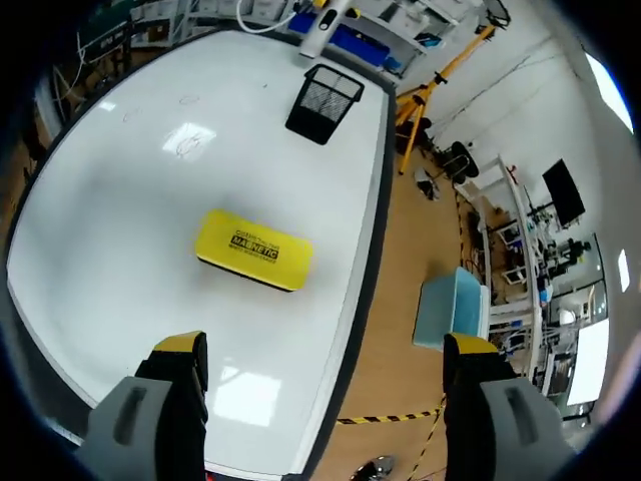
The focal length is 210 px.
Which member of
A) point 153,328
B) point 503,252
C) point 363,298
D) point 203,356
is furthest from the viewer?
point 503,252

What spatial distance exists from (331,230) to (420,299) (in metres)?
1.328

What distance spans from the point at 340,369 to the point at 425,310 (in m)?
1.245

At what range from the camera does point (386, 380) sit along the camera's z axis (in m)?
1.060

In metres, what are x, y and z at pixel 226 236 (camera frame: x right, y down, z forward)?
(-0.089, -0.008, 0.176)

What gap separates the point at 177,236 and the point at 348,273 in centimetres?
19.6

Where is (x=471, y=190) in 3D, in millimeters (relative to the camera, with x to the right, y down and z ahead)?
(2041, -766, 2380)

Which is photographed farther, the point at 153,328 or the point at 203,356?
the point at 153,328

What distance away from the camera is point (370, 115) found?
0.398m

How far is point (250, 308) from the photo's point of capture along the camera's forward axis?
19.1 centimetres

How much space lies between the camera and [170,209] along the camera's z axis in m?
0.181

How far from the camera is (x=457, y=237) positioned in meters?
1.814

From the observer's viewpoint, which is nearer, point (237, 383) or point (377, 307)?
point (237, 383)

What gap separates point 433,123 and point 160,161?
273.3 cm

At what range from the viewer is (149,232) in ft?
0.537

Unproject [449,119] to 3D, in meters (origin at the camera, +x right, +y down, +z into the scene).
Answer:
(1.472, -1.499, 1.869)

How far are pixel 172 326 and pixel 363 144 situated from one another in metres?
0.385

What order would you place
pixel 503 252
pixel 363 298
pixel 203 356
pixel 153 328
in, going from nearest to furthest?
1. pixel 203 356
2. pixel 153 328
3. pixel 363 298
4. pixel 503 252

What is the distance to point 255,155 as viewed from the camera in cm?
24.6

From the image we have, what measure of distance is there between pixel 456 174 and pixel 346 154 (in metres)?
1.580

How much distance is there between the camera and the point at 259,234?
0.191 m

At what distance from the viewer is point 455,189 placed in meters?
2.147

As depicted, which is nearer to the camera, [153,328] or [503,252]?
[153,328]
